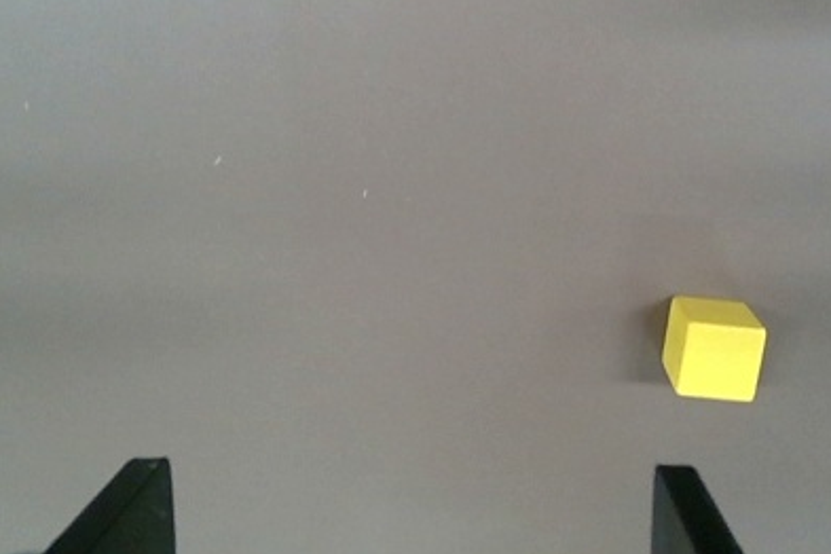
Checking alignment with the block near 711,349: does the arm go left or right?
=> right
How far is it, along the gripper's heading, from the fingertips to the block near 711,349 (inches)? Digits only.
=> 13.2
